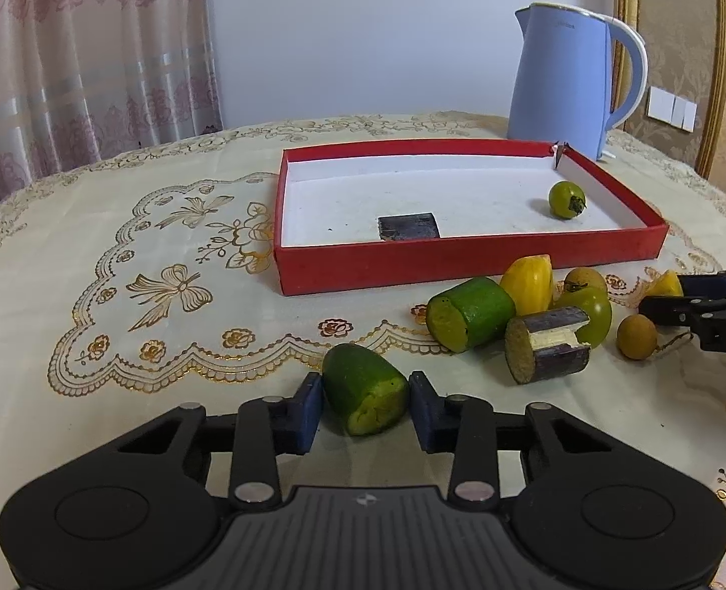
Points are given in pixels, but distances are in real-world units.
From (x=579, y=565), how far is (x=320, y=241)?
25.5cm

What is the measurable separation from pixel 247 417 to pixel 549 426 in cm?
7.6

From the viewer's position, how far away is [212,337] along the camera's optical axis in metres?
0.20

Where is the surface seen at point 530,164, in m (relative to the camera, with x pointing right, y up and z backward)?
(0.195, 0.152, -0.387)

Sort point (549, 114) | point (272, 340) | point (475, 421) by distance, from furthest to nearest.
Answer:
1. point (549, 114)
2. point (272, 340)
3. point (475, 421)

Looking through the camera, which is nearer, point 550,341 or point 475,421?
point 475,421

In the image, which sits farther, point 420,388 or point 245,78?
point 245,78

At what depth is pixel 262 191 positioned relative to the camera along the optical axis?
13.74 inches

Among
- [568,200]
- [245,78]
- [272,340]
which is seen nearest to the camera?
[272,340]

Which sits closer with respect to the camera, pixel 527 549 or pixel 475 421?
pixel 527 549

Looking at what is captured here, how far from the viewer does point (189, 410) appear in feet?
0.29

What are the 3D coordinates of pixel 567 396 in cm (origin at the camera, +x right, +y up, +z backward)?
(10.4, -5.1, -16.5)

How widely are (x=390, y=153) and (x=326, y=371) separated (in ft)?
0.91

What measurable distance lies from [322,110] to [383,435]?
117.9cm

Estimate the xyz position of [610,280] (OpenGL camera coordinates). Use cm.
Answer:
(18.9, 1.0, -24.2)

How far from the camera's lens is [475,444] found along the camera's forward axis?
77 millimetres

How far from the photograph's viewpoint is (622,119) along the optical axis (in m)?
0.41

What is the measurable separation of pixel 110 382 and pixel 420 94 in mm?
1127

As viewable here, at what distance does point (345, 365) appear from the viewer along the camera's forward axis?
0.484ft

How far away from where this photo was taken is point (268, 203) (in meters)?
0.33

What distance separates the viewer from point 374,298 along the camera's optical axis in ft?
0.73

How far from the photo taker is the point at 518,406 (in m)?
0.16

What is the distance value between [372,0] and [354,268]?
3.486 feet
